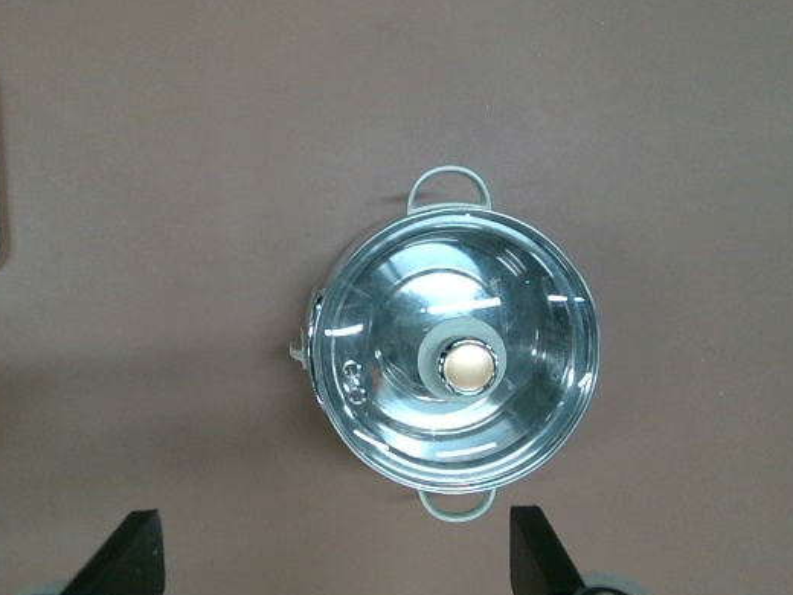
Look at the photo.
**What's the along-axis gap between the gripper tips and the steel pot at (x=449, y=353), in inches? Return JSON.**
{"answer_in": 11.1}

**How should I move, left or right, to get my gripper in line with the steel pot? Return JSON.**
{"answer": "right"}

